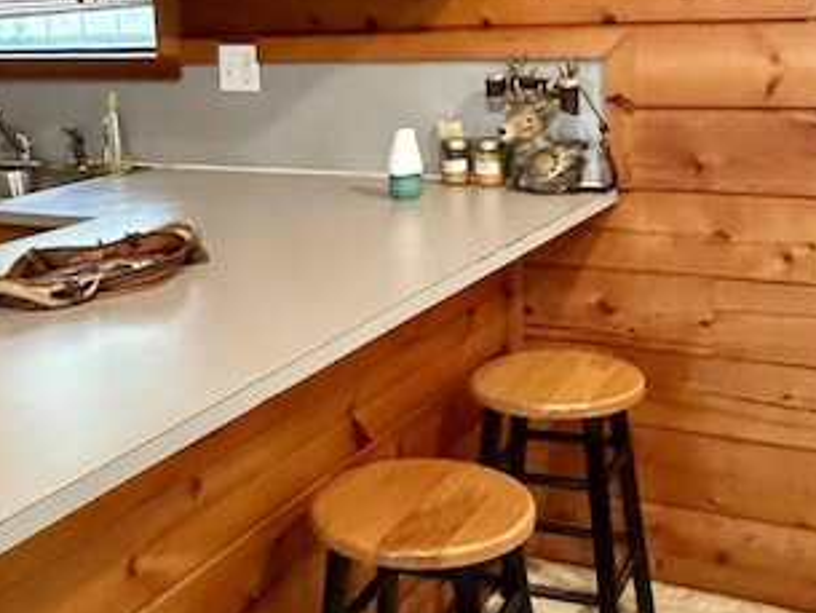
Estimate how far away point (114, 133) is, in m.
3.112
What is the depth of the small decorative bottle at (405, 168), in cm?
245.9
